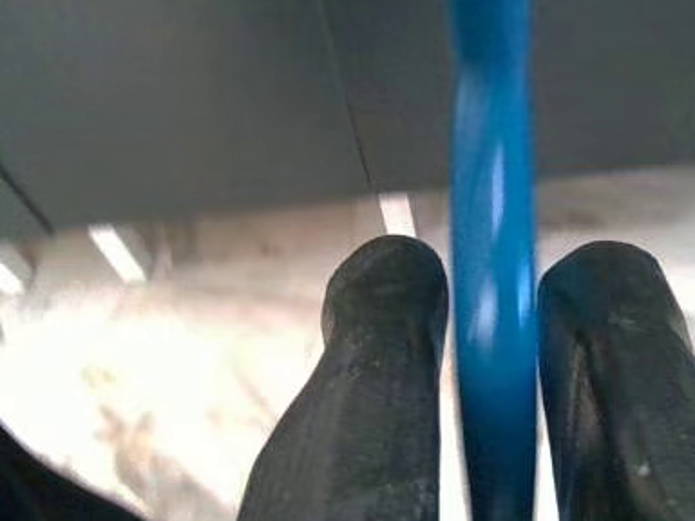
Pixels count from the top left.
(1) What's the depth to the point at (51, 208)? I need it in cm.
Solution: 87.4 centimeters.
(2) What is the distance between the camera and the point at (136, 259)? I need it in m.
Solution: 1.100 meters.
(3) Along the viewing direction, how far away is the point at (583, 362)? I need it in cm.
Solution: 7.6 centimeters.
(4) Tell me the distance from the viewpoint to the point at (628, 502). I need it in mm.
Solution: 60 millimeters.
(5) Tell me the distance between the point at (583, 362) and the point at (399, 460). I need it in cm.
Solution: 2.6 centimeters.
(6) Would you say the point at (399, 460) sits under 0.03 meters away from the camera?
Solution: No.
